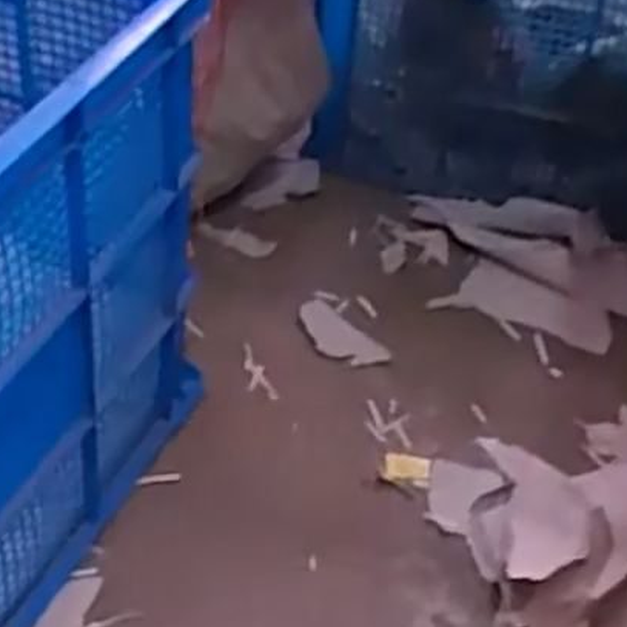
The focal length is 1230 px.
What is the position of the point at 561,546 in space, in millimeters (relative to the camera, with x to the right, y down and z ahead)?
(230, 216, 1146)

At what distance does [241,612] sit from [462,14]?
2.570ft

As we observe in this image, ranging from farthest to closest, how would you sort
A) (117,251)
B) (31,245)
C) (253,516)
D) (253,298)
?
(253,298), (253,516), (117,251), (31,245)

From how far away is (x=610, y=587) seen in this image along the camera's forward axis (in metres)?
1.147

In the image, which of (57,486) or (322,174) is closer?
(57,486)

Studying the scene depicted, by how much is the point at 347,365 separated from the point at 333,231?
10.28 inches

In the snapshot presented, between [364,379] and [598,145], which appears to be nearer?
[364,379]

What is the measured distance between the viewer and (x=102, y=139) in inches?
37.52

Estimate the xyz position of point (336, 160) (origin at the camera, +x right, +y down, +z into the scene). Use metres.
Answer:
(0.032, -0.208, 1.672)

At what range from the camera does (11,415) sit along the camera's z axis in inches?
37.69

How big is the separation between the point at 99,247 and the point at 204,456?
374mm

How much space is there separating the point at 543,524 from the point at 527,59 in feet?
2.113

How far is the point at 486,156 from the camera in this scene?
5.342 feet

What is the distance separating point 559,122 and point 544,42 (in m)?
0.112

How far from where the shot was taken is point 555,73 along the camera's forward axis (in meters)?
1.548

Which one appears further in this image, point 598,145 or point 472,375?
point 598,145

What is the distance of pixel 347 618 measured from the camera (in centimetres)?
117.4

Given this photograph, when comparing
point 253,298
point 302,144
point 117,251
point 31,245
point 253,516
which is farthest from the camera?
point 302,144

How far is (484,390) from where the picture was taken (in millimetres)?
1375

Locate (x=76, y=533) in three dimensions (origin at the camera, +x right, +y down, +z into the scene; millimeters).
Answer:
(-223, 207, 1164)

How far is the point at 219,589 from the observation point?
1195mm

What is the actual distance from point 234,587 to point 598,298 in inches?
23.44

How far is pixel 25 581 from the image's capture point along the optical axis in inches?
43.57
